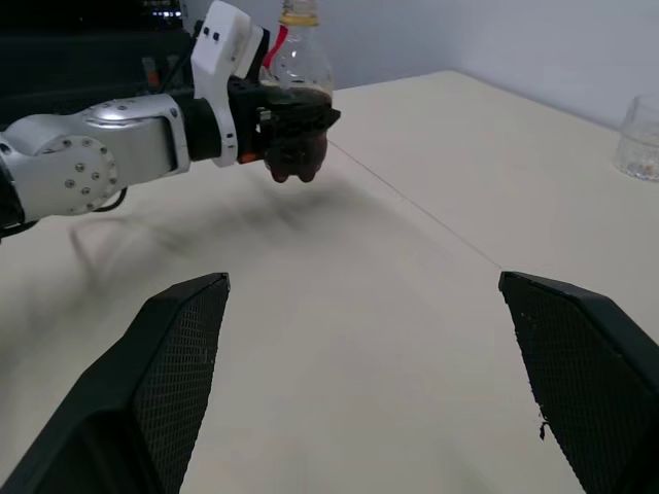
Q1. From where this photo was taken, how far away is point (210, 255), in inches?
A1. Around 14.5 inches

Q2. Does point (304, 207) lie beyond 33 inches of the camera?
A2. No

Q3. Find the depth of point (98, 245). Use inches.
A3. Around 14.9 inches

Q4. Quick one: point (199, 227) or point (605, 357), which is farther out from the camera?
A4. Point (199, 227)

